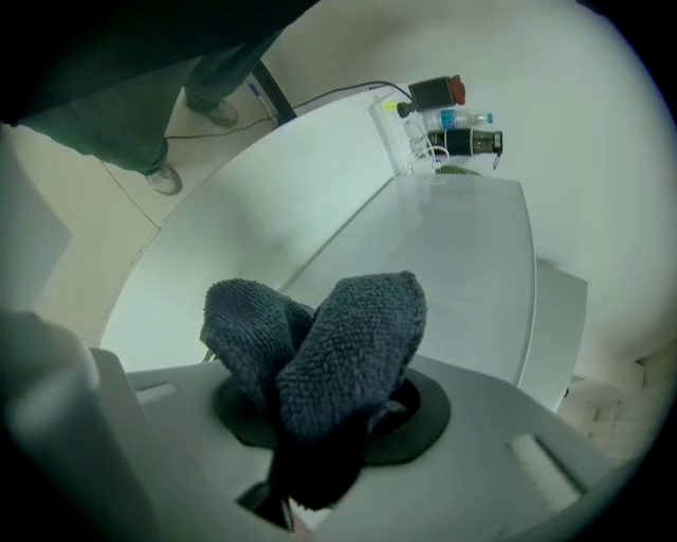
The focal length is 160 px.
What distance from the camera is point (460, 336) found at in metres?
0.104

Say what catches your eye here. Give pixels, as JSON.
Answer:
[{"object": "cloth", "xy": [318, 344]}]

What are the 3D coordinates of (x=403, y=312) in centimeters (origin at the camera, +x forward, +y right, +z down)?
(5.4, 2.4, 1.7)

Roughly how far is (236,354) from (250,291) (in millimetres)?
24

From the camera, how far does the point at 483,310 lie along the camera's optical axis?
0.107m

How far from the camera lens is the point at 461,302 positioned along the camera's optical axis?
0.398ft

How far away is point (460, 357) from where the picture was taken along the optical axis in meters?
0.094

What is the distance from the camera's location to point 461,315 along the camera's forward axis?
0.114 m

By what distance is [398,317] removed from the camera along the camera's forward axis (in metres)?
0.054

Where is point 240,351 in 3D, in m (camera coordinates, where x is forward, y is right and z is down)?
(0.049, -0.035, 0.031)

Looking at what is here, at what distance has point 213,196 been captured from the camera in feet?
0.643

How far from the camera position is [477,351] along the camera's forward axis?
0.295 feet
